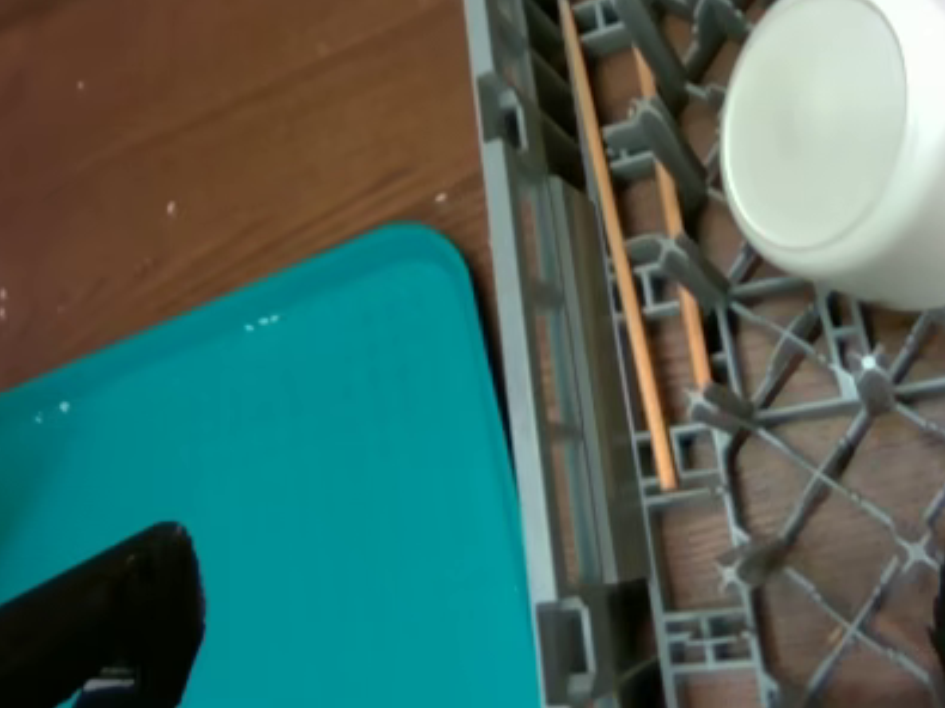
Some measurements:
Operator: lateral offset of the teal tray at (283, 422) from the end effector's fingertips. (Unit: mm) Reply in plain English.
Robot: The horizontal offset in the image from the tool tip to the teal tray at (283, 422) is 154 mm left.
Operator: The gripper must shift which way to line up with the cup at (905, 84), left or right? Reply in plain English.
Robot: Relative to the gripper, the cup at (905, 84) is on the right.
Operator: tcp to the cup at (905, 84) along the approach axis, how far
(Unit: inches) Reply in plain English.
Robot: The remaining forward travel before the fingers are even with the cup at (905, 84) is 5.7 in.
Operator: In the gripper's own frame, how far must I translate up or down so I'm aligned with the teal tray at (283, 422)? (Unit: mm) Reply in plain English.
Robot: The TCP, moving up or down in the gripper frame to center on the teal tray at (283, 422), needs to go 168 mm down.
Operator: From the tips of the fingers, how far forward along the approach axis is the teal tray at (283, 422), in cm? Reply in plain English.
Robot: Projected onto the approach axis, the distance from the fingertips to the teal tray at (283, 422) comes to 27.4 cm.
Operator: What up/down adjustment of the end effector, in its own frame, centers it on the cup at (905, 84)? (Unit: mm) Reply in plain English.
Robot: For the arm to point straight at the cup at (905, 84), its up/down shift in the gripper frame is 33 mm up.
